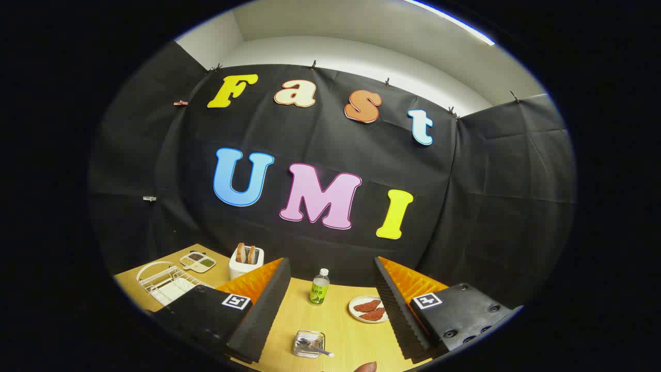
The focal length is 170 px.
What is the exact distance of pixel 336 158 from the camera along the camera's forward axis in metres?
0.80

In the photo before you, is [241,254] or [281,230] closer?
[241,254]

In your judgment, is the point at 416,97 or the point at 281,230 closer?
the point at 281,230

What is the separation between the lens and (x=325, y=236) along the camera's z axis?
792mm

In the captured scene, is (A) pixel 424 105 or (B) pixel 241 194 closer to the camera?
(B) pixel 241 194

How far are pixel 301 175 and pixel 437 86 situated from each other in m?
1.41

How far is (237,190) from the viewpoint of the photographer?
72.9 cm

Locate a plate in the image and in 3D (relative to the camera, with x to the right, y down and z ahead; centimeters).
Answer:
(363, 318), at (10.7, 53.3, 45.3)

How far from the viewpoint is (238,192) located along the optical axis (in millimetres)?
728

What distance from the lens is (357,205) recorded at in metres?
0.81

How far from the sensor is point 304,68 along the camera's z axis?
77.1cm

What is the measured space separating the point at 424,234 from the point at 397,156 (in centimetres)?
54.7

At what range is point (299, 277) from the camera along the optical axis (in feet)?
2.54

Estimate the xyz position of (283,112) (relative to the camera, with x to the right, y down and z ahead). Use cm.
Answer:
(-26.5, -47.3, 75.5)

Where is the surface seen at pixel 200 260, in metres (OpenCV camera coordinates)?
(-0.619, 0.358, 0.529)

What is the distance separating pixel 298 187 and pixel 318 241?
12.19 inches

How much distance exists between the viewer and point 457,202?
85.6cm

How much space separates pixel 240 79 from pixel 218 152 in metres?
0.60
